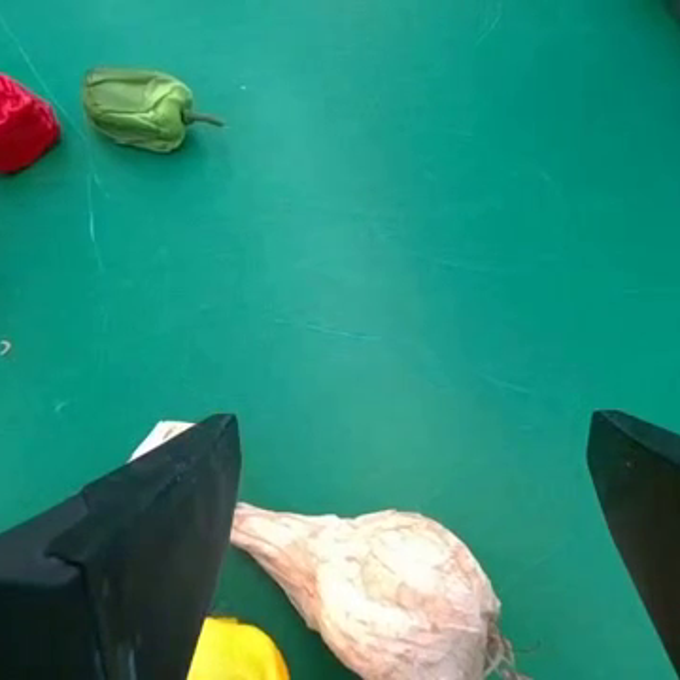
<question>Sideways adjustment for the white garlic bulb at (x=380, y=578)? Answer in a sentence.</question>
<answer>The horizontal offset in the image from the tool tip to the white garlic bulb at (x=380, y=578) is 4 mm left.</answer>
<question>After going 32 mm forward, am I still short of the white garlic bulb at (x=380, y=578)? Reply YES or NO.</question>
<answer>NO</answer>
